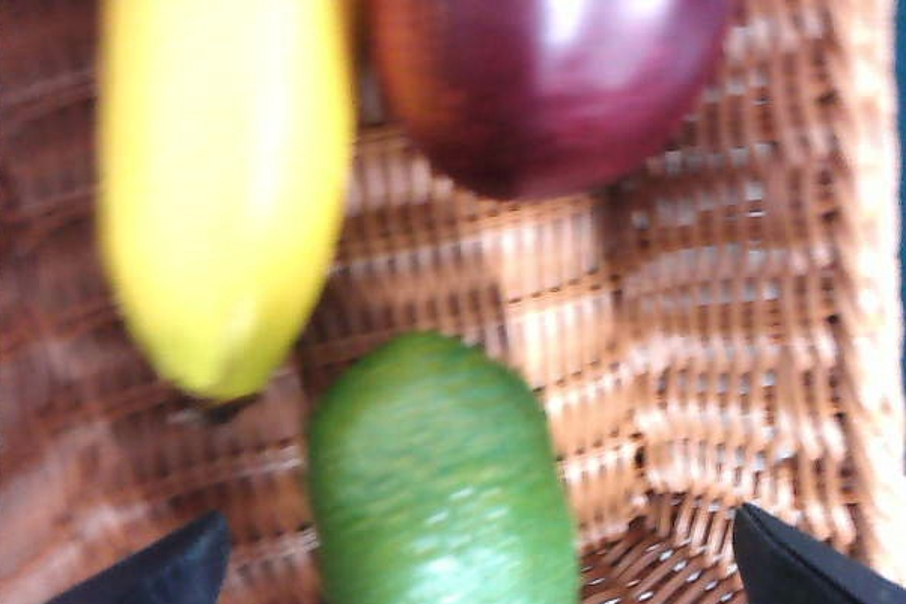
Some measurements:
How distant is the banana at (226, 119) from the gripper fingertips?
Looks like 0.082 meters.
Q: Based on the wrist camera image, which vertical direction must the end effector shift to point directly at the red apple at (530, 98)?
It's up.
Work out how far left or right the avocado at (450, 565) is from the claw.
About 0.007 meters left, I think.
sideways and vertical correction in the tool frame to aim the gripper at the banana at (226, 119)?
Go 0.042 meters left and 0.069 meters up.
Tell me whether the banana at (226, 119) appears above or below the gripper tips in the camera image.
The banana at (226, 119) appears above the gripper tips in the camera image.
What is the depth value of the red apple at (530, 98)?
It's 0.105 meters away.
